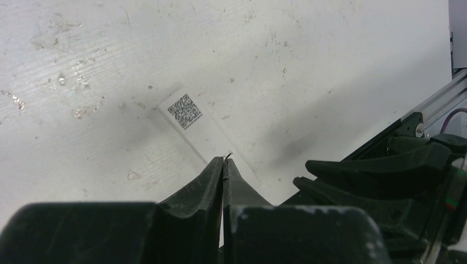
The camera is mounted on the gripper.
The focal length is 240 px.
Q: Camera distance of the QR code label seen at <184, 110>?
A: 24 centimetres.
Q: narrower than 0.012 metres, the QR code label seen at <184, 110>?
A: No.
